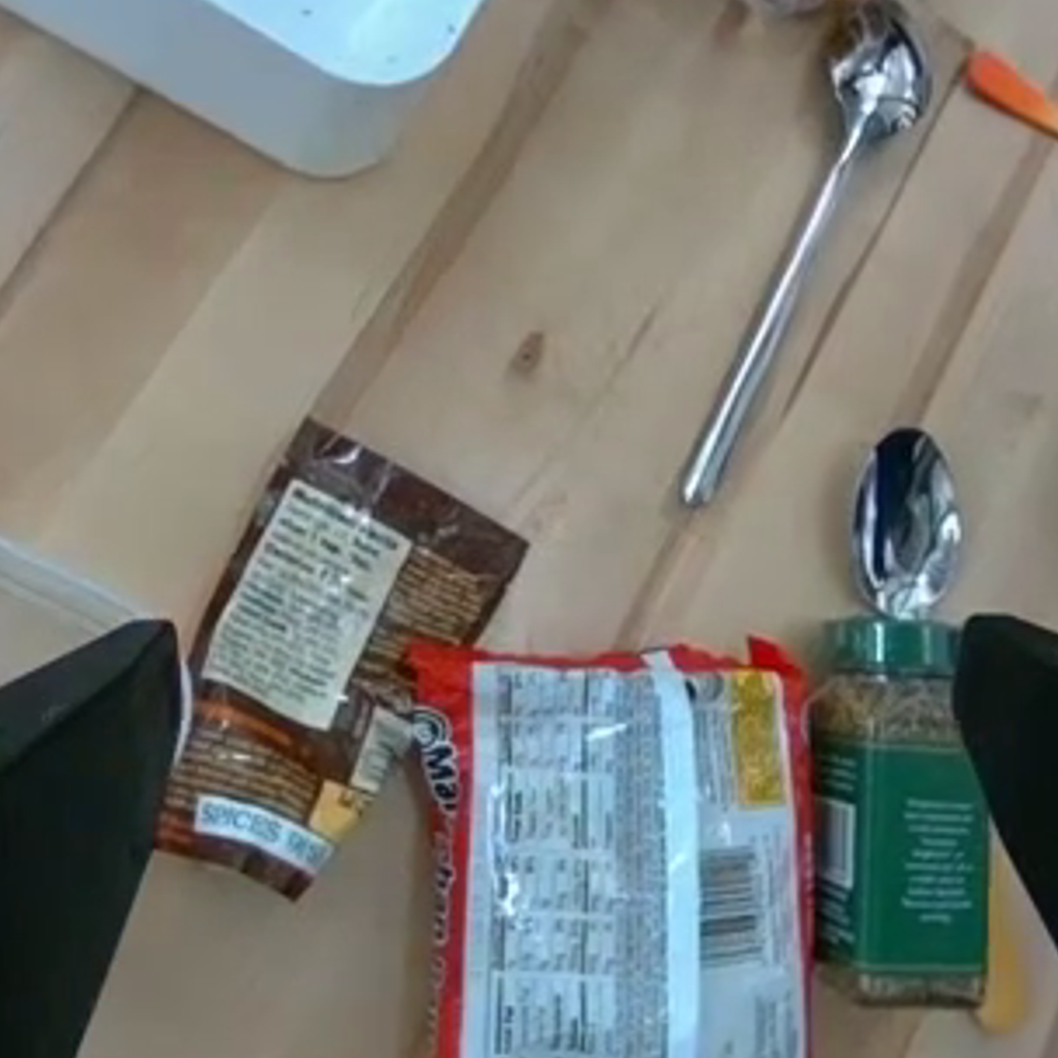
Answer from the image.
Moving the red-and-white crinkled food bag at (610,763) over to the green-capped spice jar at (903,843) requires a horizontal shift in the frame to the right.
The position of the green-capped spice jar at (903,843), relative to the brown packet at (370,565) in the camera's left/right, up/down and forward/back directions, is 5.9 inches right, 3.0 inches down and 0.4 inches back.
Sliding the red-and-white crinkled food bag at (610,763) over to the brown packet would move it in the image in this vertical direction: up.
